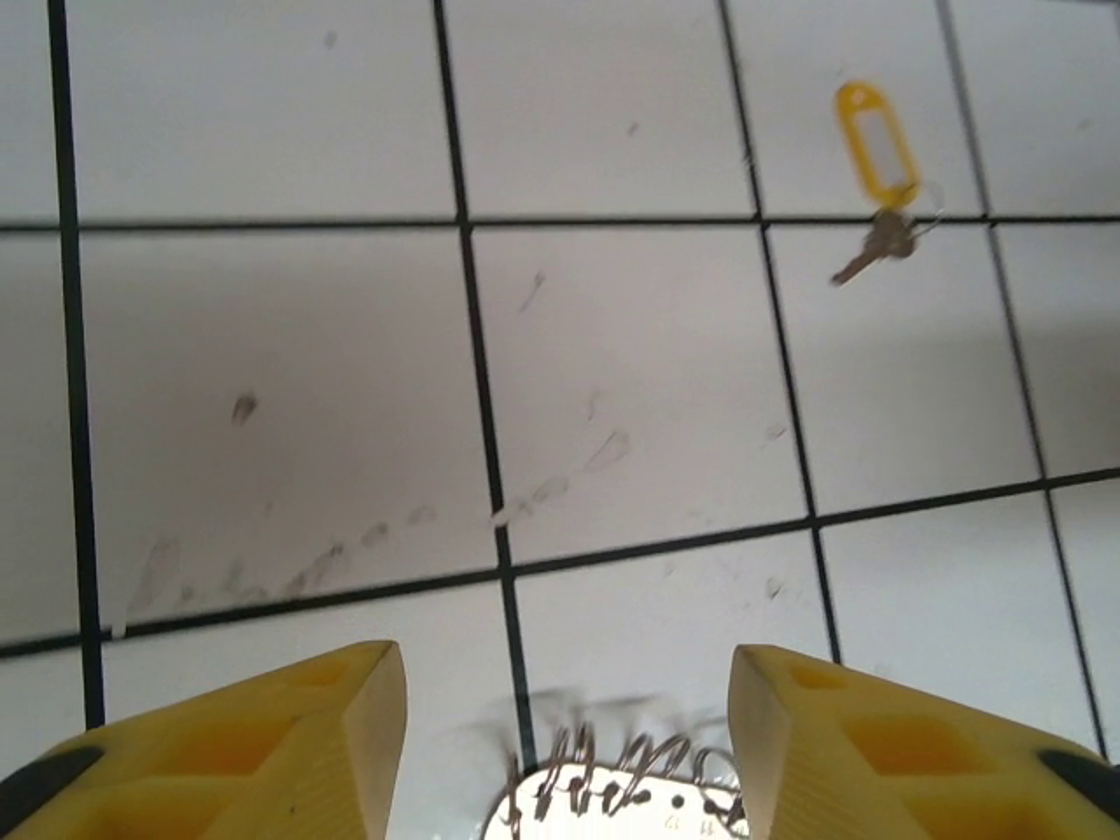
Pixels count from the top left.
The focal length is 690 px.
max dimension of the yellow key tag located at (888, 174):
5.0 centimeters.
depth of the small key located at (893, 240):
24.3 centimeters.
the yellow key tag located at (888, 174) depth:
24.8 centimeters.
